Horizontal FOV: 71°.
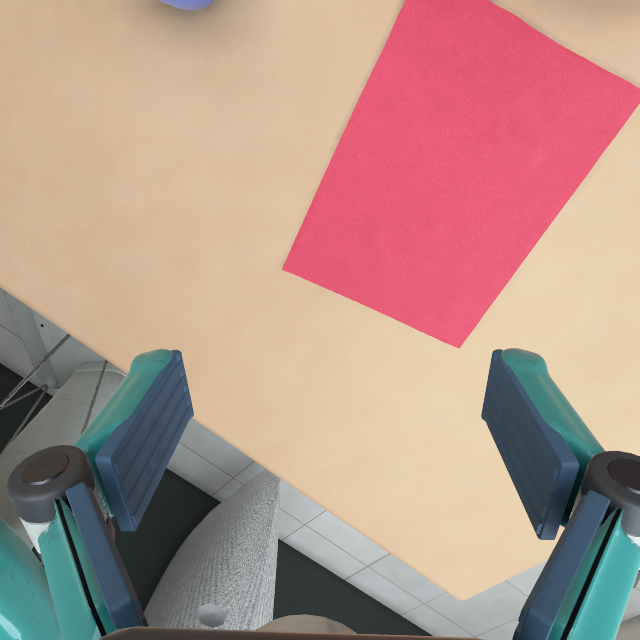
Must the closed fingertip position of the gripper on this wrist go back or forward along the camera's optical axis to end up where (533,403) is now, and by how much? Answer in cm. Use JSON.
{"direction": "back", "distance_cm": 2.8}

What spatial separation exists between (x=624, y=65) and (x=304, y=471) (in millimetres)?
504

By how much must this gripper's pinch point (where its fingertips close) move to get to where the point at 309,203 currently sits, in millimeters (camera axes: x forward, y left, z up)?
(265, 14, 124)

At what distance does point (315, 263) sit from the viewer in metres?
0.426

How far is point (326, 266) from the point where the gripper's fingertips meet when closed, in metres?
0.300

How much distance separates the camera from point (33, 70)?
0.360 m

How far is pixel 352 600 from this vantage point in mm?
1899

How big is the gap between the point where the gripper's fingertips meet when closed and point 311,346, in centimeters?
33.6

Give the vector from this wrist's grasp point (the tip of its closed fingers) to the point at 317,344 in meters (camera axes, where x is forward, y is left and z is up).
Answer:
(0.334, 0.007, -0.006)

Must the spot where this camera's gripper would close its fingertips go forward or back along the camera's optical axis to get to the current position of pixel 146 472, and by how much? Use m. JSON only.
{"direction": "back", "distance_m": 0.024}

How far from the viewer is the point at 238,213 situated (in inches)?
16.03

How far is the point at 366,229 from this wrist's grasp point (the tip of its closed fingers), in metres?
0.293

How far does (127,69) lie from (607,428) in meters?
0.591

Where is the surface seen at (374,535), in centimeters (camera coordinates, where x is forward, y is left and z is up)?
(60.9, -7.4, -29.2)

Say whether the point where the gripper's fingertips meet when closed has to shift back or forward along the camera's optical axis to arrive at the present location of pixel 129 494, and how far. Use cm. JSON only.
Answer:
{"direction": "back", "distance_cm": 3.2}

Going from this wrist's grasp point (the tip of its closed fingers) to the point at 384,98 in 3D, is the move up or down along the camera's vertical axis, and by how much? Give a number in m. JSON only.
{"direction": "up", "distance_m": 0.196}

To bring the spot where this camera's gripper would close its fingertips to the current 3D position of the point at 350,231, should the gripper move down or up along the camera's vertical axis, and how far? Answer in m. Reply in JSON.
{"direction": "up", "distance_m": 0.101}

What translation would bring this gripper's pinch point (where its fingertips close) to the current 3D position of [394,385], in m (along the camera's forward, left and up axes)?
(0.354, -0.077, -0.051)

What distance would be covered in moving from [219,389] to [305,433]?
0.372ft

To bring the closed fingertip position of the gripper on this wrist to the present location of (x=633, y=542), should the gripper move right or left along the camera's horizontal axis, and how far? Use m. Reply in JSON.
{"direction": "right", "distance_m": 0.053}
